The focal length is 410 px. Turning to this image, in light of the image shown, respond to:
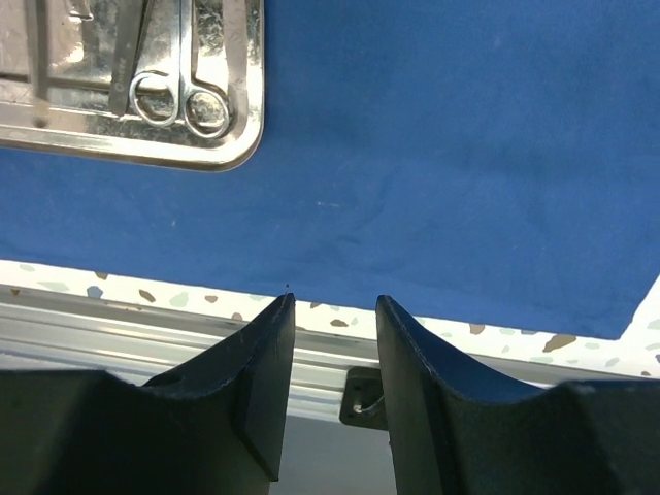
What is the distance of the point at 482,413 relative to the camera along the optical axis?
0.151 feet

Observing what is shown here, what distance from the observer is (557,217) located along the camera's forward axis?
0.235 meters

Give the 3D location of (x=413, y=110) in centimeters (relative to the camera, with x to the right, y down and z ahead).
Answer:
(3.9, -7.4, 20.8)

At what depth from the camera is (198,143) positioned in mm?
228

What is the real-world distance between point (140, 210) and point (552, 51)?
0.816 feet

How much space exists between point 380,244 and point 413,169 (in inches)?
2.14

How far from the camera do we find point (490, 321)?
0.287 metres

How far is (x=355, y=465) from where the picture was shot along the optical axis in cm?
43.4

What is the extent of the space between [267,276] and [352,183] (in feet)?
0.309

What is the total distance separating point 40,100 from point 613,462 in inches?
11.30

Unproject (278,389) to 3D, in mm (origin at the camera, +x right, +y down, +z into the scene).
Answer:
(-16, 36, 109)

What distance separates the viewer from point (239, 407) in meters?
0.068

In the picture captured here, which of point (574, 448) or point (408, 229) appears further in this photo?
point (408, 229)

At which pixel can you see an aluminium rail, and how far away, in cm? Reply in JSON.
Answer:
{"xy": [112, 332], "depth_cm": 33.7}

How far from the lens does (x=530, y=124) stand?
207mm

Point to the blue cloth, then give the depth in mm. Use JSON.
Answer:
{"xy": [443, 155], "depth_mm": 221}

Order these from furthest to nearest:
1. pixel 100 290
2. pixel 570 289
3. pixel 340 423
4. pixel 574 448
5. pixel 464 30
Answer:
1. pixel 340 423
2. pixel 100 290
3. pixel 570 289
4. pixel 464 30
5. pixel 574 448

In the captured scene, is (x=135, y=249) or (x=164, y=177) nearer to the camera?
(x=164, y=177)

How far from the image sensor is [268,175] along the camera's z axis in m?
0.239
